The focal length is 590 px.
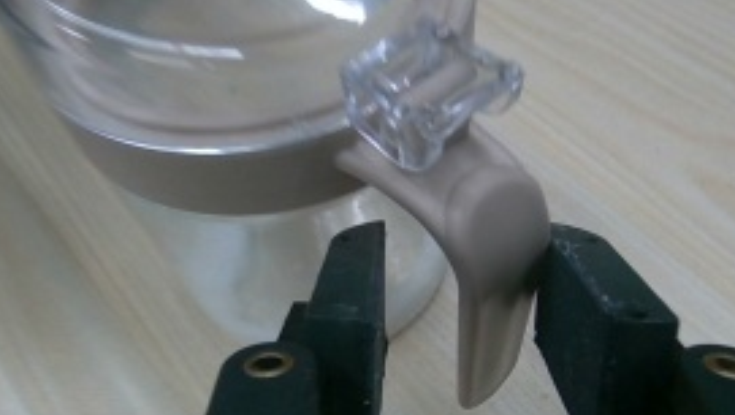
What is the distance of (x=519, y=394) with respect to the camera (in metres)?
0.155

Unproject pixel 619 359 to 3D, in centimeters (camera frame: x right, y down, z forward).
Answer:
(3.0, 1.8, 6.8)

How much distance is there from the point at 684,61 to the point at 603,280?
0.184 meters

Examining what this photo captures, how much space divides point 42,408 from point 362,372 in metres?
0.132

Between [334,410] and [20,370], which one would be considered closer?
[334,410]

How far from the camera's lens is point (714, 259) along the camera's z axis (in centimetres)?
17.3

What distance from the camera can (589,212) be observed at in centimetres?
18.6

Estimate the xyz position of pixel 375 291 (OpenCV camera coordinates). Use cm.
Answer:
(0.1, 1.1, 8.0)

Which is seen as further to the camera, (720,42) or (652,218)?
(720,42)

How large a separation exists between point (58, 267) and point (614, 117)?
192mm

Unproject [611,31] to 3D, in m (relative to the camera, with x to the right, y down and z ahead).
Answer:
(0.098, -0.071, 0.233)

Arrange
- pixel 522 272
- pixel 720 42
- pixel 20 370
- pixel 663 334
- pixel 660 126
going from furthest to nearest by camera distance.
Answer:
1. pixel 720 42
2. pixel 660 126
3. pixel 20 370
4. pixel 522 272
5. pixel 663 334

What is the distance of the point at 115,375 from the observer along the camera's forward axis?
167 millimetres

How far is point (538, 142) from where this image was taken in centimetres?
20.3

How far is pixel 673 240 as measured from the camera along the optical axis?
17.8cm

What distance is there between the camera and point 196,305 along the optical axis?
17.7cm

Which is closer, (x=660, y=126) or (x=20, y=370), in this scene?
(x=20, y=370)

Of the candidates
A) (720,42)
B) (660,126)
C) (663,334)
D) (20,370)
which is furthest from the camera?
(720,42)

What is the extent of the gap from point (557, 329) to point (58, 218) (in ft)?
0.565

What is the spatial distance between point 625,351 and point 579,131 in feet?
0.495

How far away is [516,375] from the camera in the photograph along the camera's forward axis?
0.157 metres

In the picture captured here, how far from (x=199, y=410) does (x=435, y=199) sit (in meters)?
0.110

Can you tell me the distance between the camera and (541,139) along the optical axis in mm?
204
